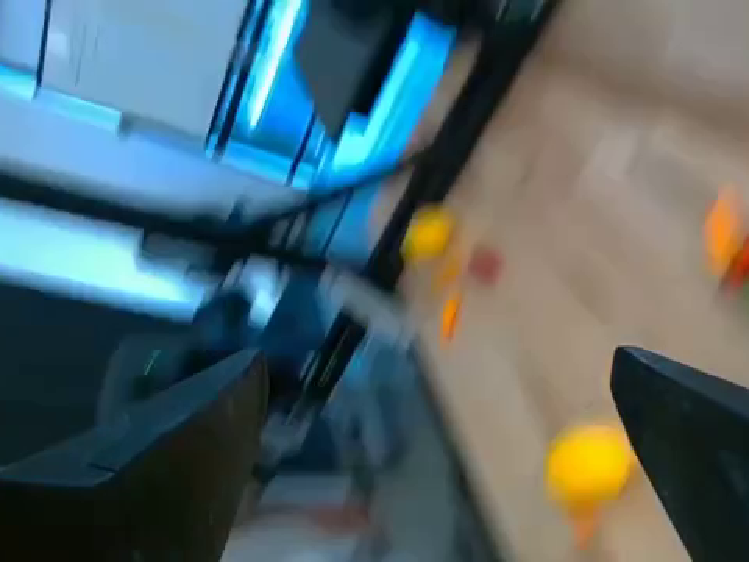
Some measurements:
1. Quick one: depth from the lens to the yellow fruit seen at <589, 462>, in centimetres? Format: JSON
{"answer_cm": 35.5}
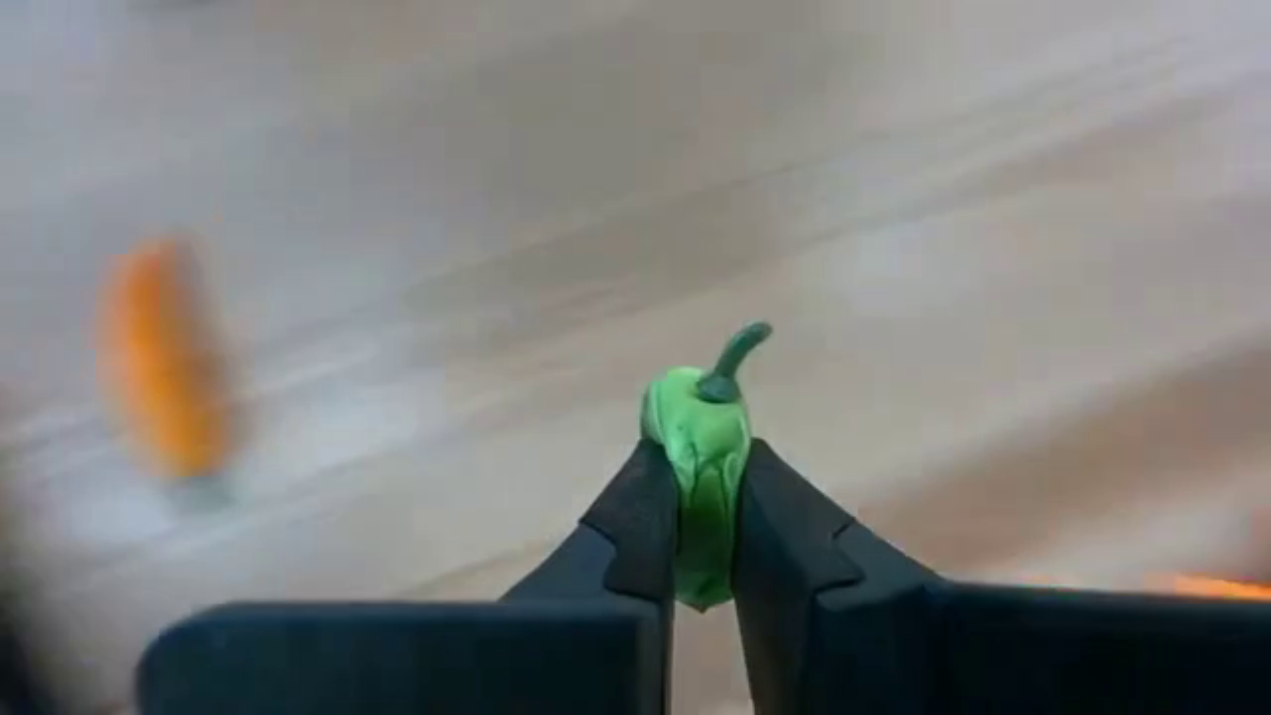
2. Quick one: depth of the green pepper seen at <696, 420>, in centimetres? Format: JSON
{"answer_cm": 9.9}
